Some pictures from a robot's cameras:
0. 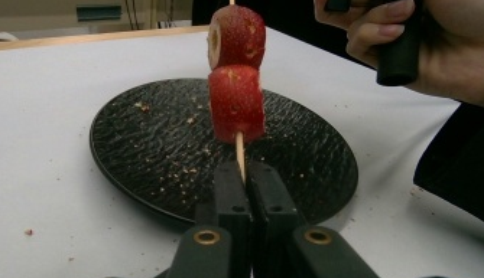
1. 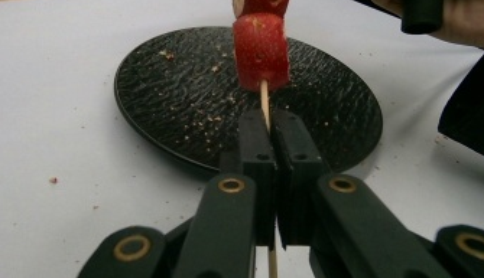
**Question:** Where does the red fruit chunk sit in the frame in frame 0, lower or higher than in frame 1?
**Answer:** Lower.

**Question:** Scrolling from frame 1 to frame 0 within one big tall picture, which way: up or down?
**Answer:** Up.

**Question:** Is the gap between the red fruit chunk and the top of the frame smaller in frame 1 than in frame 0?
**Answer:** Yes.

